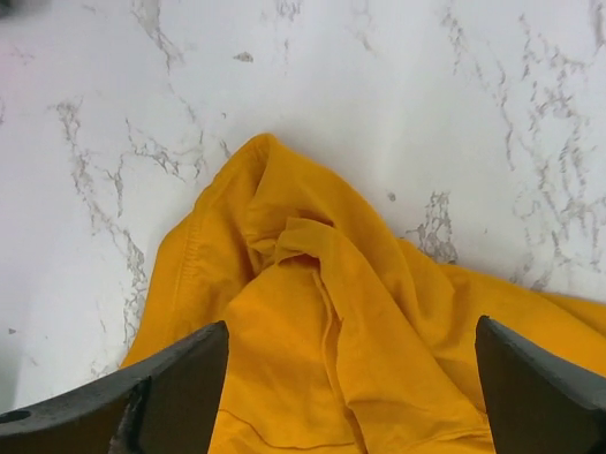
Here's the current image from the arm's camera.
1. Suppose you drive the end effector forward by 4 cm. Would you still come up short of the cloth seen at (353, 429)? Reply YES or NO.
NO.
